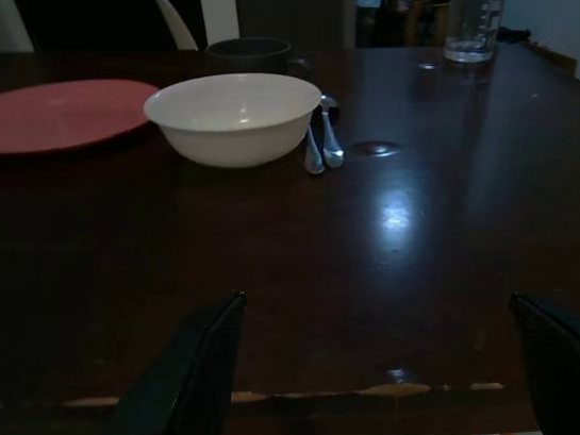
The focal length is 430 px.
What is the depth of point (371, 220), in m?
0.305
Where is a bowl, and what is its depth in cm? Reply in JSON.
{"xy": [233, 114], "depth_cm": 43.7}
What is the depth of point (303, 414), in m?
0.190
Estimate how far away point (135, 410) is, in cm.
6.7
